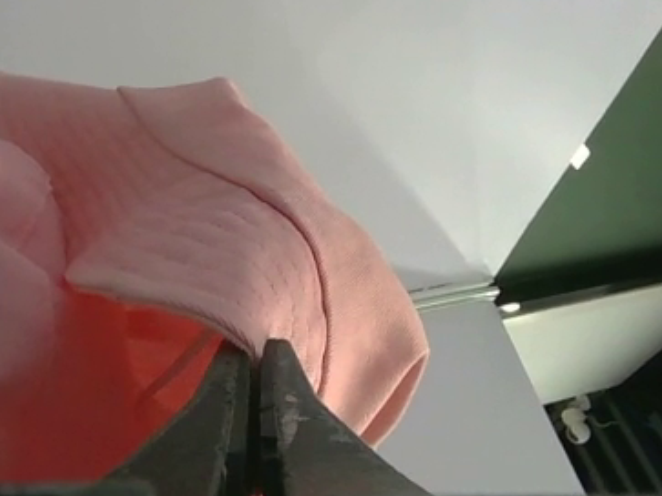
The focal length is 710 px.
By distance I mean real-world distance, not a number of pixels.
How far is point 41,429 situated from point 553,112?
83.4cm

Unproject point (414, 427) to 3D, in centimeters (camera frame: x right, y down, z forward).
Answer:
(12.6, 27.4, 109.7)

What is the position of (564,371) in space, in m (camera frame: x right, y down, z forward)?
(0.738, 0.393, 2.330)

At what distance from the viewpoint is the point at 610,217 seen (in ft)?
5.386

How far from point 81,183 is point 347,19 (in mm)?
506

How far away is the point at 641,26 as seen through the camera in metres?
0.822

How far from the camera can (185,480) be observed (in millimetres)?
77

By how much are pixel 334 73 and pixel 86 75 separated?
9.51 inches

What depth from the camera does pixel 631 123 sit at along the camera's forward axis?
4.375ft

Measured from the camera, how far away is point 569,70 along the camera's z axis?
843 millimetres

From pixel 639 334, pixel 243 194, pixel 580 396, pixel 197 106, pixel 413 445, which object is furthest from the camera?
pixel 580 396

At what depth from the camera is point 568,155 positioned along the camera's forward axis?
39.53 inches

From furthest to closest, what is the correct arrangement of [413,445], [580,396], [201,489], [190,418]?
[580,396]
[413,445]
[190,418]
[201,489]

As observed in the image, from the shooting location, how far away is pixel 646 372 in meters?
2.517

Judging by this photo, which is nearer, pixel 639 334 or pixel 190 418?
pixel 190 418

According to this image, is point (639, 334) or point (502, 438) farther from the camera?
point (639, 334)

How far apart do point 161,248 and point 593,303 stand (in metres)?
1.871

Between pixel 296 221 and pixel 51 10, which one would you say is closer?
pixel 296 221

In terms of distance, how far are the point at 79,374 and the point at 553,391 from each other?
2.489 meters

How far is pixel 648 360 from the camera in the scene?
250.2 cm

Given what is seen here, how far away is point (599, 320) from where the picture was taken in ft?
6.606

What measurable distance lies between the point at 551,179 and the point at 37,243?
943 mm

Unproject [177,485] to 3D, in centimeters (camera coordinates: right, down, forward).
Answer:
(-1.7, 2.6, 7.5)
